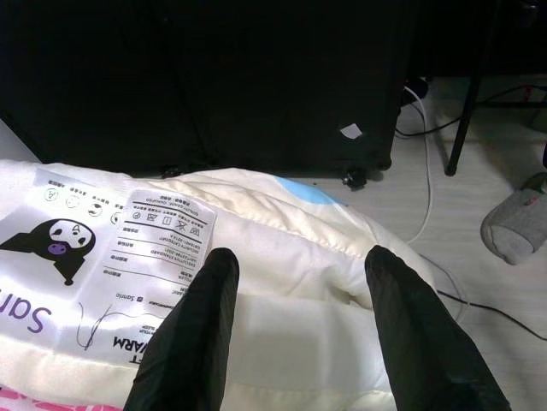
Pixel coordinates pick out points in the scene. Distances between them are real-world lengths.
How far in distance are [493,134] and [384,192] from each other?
0.372 m

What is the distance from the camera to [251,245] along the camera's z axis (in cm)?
20.3

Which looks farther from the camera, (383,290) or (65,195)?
(65,195)

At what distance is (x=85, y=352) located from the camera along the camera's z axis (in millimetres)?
148

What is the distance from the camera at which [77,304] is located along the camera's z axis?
0.152 meters

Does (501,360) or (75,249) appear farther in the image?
(501,360)

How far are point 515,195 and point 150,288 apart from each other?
2.976ft

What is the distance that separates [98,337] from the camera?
15.0 centimetres

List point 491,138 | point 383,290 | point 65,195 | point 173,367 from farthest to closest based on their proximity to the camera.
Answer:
point 491,138 > point 65,195 > point 383,290 > point 173,367

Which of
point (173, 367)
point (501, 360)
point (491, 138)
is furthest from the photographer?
point (491, 138)

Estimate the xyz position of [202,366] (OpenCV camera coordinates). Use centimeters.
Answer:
(-1.4, 2.9, 6.4)

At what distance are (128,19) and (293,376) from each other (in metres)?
0.675

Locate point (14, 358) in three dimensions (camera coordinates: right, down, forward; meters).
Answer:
(-0.110, 0.064, 0.146)

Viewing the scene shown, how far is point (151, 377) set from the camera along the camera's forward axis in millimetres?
62

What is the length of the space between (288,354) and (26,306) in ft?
0.397

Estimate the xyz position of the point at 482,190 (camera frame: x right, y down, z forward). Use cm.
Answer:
(51.3, -3.9, 86.5)

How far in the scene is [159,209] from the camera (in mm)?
183

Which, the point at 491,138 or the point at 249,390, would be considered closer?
the point at 249,390

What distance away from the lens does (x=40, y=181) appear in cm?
18.1

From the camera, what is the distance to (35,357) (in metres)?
0.147

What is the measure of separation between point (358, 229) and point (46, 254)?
0.186 metres

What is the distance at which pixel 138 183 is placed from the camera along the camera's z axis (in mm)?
192

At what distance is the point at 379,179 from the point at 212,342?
901 mm
